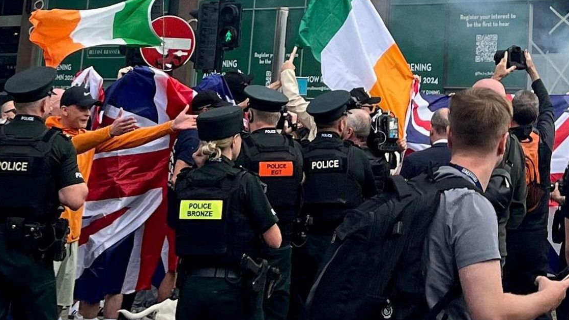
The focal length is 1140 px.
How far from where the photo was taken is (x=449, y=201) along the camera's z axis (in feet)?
11.8

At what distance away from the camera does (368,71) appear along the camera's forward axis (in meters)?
11.4

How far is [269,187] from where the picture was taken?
725cm

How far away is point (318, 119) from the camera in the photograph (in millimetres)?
7759

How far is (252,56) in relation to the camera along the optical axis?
88.3 feet

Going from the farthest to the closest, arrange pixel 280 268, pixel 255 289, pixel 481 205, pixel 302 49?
pixel 302 49 → pixel 280 268 → pixel 255 289 → pixel 481 205

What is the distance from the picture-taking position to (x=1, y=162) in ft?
20.1

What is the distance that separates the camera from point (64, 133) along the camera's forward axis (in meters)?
7.25

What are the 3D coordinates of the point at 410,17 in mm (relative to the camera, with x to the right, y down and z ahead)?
(2703, -3073, 24357)

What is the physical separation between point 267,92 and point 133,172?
2618 mm

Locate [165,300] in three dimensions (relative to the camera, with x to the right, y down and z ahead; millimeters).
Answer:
(-969, 1153, 9376)

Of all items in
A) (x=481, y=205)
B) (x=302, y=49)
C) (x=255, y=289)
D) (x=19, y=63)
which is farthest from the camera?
(x=19, y=63)

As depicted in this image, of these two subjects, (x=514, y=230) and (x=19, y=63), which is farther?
(x=19, y=63)

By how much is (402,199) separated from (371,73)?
7826mm

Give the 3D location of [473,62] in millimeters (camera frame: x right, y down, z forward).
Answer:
(3948, -2035, 23597)

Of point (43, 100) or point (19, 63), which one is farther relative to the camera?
point (19, 63)

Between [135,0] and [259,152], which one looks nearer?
[259,152]

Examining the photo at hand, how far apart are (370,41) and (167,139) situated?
304cm

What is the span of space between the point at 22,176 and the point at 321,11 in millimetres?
6431

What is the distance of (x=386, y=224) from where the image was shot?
3528mm

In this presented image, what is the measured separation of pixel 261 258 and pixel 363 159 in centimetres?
198

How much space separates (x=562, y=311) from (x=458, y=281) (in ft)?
14.1

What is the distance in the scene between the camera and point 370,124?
28.0 ft
